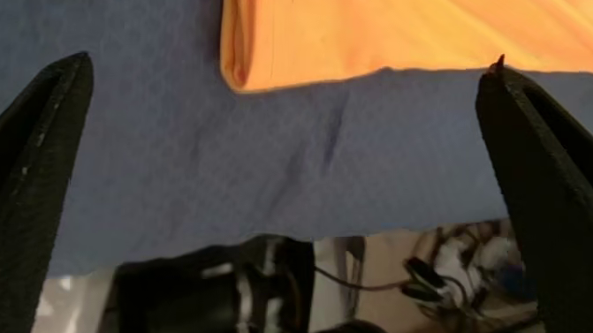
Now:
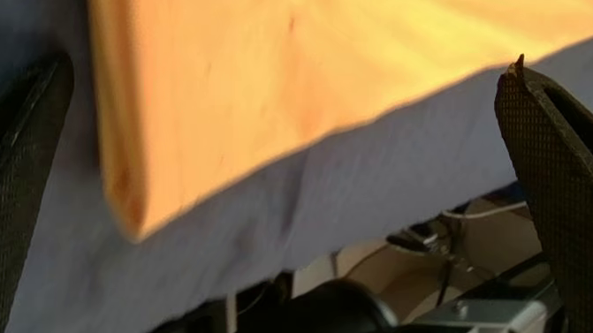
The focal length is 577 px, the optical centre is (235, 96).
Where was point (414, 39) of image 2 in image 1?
[429, 22]
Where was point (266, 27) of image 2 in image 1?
out of view
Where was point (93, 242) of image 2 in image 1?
[201, 114]
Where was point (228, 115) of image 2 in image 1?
[301, 30]
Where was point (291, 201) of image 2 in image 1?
[333, 134]
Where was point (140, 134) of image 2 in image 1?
[253, 15]
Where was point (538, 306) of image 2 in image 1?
out of view
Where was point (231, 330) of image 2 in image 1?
out of view
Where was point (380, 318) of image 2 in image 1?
out of view
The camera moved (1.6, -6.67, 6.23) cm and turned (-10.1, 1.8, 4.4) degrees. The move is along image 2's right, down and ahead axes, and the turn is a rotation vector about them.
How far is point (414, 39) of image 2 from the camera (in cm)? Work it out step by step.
Same point in image 1: (429, 22)
Lens distortion: small
Corrected for the turn = (429, 22) rotated by (10.1, -1.8, -4.4) degrees = (406, -98)
Parallax in y = -98 − 39 = -137 px
Pixels from centre = -98 − 96 = -194 px
Depth = (focal length × move down − pixels from centre × move ahead) / parallax = (577 × (-6.67) − (-194) × 6.23) / (-137) = (-3848.59 − (-1208.62)) / (-137) = -2639.97 / (-137) = 19.3 cm
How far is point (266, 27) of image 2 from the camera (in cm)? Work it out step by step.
Same point in image 1: out of view, so can't triangulate
Estimated depth ≈ 14.2 cm
